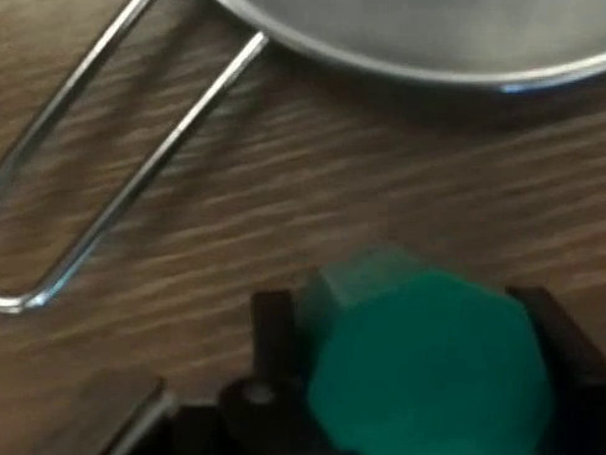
**Checking: how far is pixel (245, 252) from my camera right now? (Unit: cm)**
around 18.4 cm

**Is a green block in the frame? Yes or no?**
yes

**Compare pixel (590, 186) with pixel (298, 371): which one is closer to the camera?**
pixel (298, 371)

